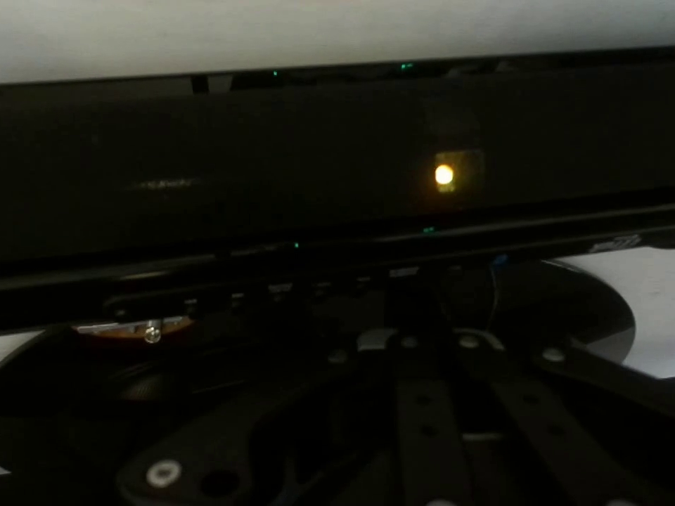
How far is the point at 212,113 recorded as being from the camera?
164 millimetres

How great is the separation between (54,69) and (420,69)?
13.3cm

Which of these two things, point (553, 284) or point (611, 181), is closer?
point (611, 181)

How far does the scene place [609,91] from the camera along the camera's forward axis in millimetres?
192

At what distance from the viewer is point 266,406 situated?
10.1cm

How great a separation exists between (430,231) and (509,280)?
0.505ft

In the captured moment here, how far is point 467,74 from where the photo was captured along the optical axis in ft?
0.61

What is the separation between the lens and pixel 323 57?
0.20m

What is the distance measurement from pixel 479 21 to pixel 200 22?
0.11 meters

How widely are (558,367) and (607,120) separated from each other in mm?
111

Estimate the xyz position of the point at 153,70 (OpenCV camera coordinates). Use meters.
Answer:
(-0.069, -0.069, 0.192)

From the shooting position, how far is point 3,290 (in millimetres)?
137

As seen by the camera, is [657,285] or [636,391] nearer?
[636,391]

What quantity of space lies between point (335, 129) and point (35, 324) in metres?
0.11

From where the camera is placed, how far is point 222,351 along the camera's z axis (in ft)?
0.89

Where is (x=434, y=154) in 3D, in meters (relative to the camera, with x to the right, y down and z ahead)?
(0.032, -0.033, 0.172)

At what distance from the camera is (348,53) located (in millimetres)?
206

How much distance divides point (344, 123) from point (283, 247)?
0.05 metres

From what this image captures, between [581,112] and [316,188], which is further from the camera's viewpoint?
[581,112]

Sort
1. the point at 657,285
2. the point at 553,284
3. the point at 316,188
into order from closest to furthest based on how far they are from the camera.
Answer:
the point at 316,188 < the point at 553,284 < the point at 657,285

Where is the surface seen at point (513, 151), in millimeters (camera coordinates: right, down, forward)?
(59, -34, 177)

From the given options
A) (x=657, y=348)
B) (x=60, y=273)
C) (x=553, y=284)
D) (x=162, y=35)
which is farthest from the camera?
(x=657, y=348)

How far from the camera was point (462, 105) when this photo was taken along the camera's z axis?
0.589ft
